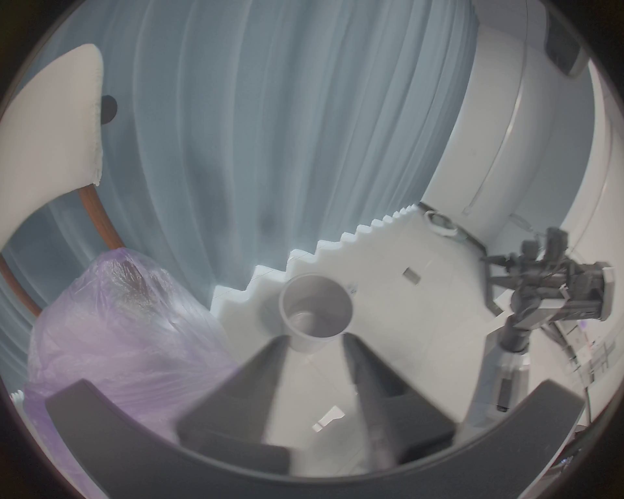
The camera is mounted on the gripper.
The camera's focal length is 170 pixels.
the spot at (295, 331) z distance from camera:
40.2 cm
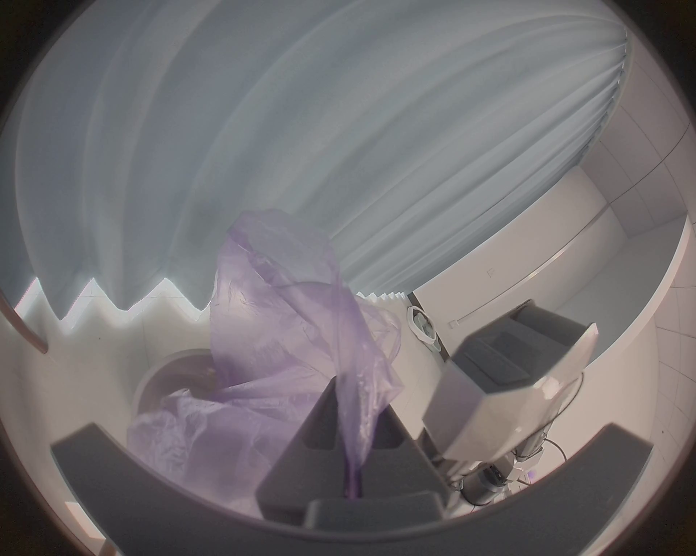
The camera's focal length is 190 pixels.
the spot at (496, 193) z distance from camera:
69.1 cm
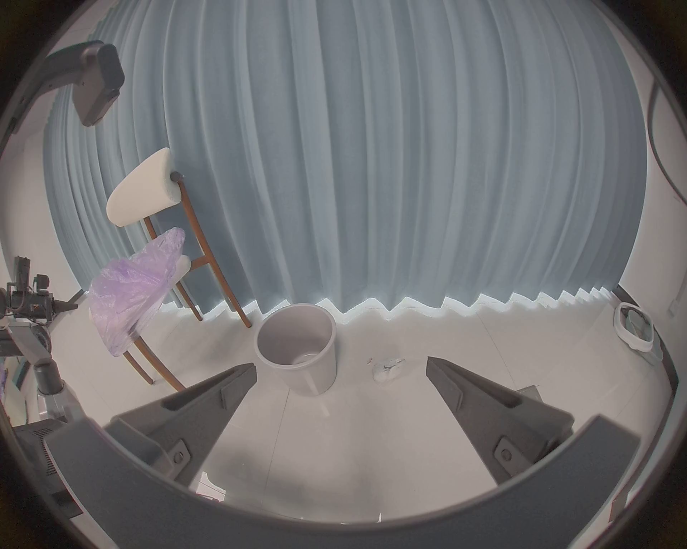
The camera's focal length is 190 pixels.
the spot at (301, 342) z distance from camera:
63.2 cm
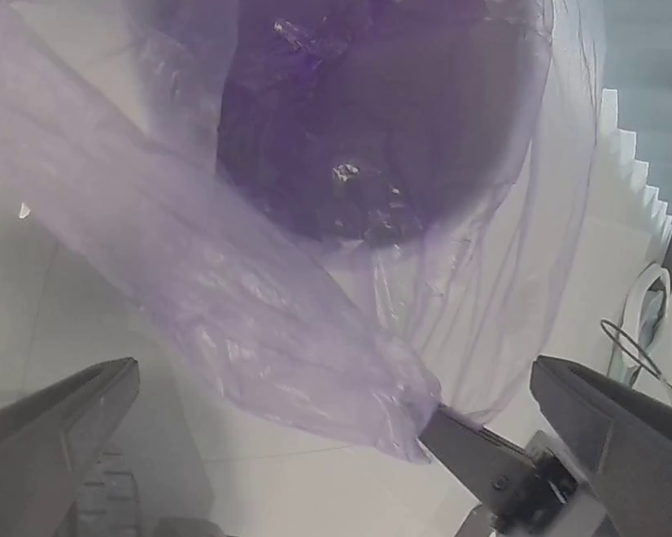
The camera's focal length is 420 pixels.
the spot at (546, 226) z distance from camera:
79.0 cm
